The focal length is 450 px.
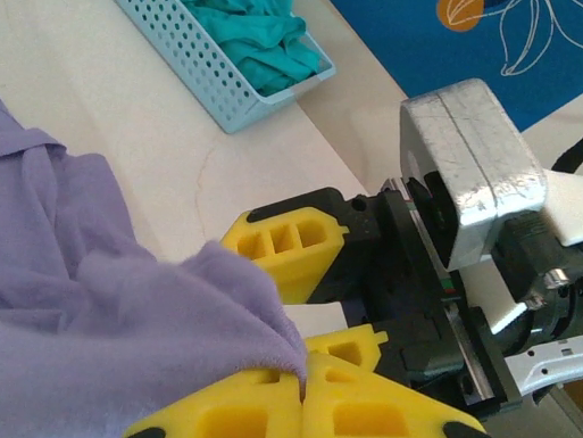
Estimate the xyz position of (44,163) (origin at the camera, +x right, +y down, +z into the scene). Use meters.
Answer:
(-0.201, -0.046, 0.364)

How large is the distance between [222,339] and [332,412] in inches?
1.23

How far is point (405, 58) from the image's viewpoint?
2.140 ft

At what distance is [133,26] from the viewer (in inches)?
22.39

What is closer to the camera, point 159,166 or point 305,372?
point 305,372

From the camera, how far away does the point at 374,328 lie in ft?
0.481

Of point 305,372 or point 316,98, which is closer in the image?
point 305,372

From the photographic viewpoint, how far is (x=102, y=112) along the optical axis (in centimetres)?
47.9

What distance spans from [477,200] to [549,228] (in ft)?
0.071

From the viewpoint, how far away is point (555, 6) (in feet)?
1.758

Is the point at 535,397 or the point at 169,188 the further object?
the point at 535,397

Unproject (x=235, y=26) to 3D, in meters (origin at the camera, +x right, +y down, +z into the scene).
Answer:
(-0.073, -0.251, 0.578)

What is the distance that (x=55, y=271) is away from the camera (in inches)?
13.04

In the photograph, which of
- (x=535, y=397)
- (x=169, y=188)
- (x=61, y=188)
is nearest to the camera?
(x=61, y=188)

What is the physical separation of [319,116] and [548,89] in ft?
1.108

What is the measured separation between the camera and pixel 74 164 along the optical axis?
1.364 ft

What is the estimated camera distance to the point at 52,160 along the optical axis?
1.275ft

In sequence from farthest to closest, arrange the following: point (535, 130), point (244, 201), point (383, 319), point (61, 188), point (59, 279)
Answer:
point (535, 130) → point (244, 201) → point (61, 188) → point (59, 279) → point (383, 319)

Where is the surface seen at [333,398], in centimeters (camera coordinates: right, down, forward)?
(0.7, 2.9, 7.2)

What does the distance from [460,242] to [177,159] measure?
0.435m

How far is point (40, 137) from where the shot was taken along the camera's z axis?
370mm

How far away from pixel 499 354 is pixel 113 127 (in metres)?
0.443

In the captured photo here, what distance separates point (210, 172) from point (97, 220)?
18.1 centimetres
